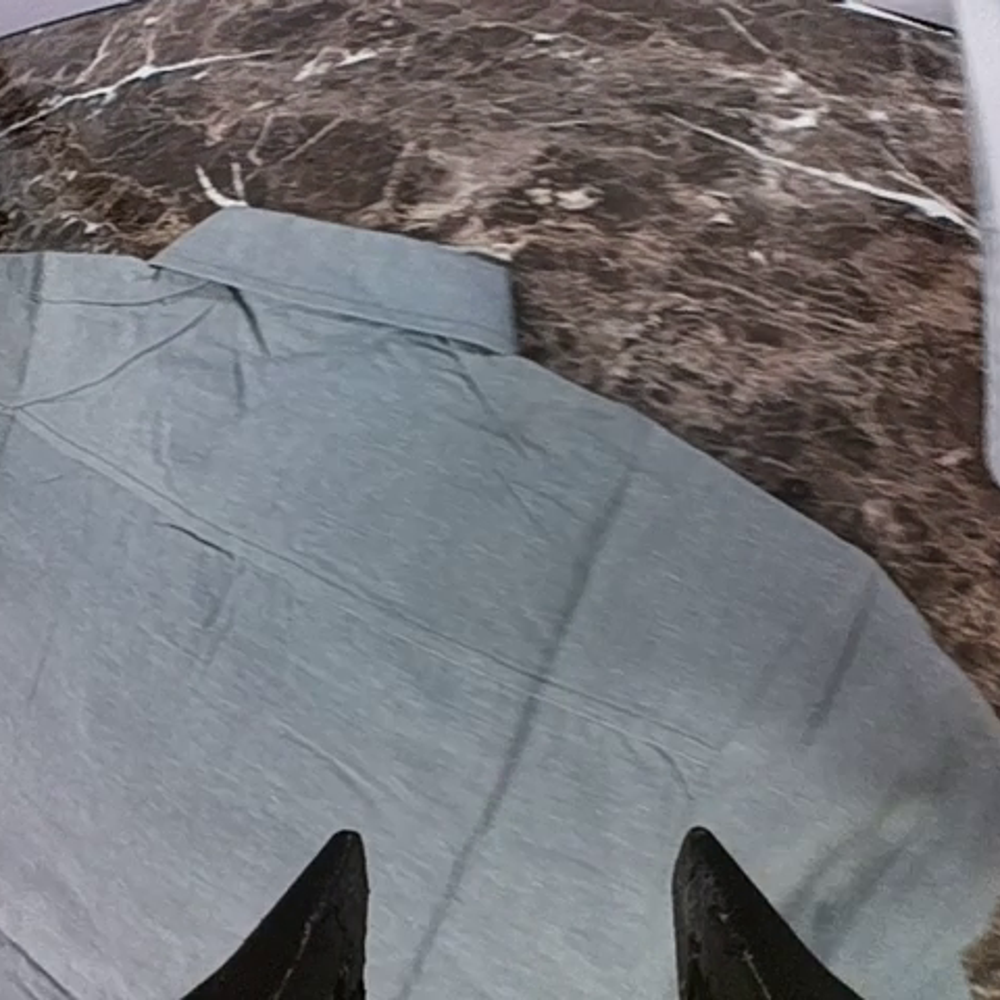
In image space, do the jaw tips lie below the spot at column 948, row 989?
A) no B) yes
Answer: A) no
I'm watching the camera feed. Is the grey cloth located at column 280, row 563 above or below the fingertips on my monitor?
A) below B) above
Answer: B) above
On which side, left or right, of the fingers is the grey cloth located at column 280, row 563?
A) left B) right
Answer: A) left
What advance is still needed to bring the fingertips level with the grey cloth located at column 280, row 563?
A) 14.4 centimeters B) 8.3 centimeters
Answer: A) 14.4 centimeters
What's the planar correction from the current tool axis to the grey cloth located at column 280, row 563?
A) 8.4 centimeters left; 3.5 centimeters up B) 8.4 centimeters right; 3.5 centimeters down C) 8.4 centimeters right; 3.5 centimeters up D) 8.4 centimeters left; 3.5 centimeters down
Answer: D) 8.4 centimeters left; 3.5 centimeters down
